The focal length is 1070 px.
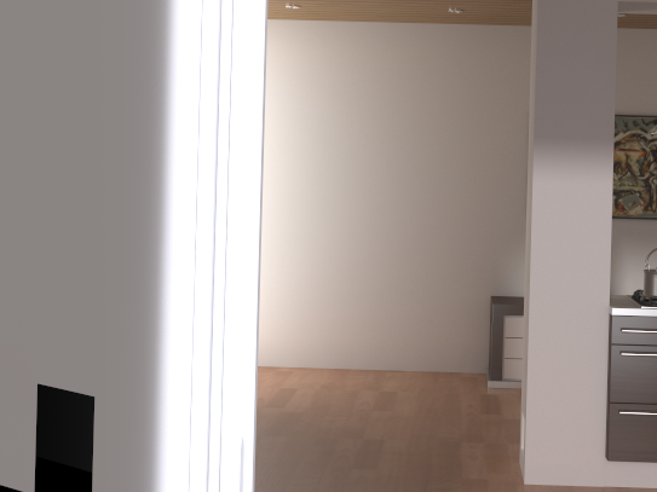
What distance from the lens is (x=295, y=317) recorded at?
846 centimetres

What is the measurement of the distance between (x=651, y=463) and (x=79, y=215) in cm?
407

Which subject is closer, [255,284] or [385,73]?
[255,284]

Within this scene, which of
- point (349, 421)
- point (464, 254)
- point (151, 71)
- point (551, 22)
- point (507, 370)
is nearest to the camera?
point (151, 71)

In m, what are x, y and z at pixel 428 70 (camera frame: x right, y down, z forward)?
(0.77, -1.36, 8.20)

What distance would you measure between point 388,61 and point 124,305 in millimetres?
6483

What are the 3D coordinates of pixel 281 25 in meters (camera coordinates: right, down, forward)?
(-0.37, -1.71, 8.32)

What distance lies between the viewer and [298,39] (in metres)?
8.31

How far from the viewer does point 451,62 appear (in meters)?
8.18

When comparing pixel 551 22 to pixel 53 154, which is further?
pixel 551 22

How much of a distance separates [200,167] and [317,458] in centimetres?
411

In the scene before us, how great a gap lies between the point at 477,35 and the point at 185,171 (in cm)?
651

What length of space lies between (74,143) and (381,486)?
3.71m

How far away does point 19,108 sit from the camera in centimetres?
199

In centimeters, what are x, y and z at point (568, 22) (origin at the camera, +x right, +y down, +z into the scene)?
(119, -111, 521)

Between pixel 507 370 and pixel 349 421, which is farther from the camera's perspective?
pixel 507 370

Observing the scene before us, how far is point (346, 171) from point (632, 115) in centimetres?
225

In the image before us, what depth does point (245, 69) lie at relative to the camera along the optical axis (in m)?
1.97

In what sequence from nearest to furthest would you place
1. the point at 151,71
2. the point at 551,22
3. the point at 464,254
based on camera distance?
the point at 151,71 < the point at 551,22 < the point at 464,254

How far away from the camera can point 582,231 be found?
208 inches

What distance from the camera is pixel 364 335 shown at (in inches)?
331

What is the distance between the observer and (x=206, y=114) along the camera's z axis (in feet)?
6.42

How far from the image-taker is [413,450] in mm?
6036
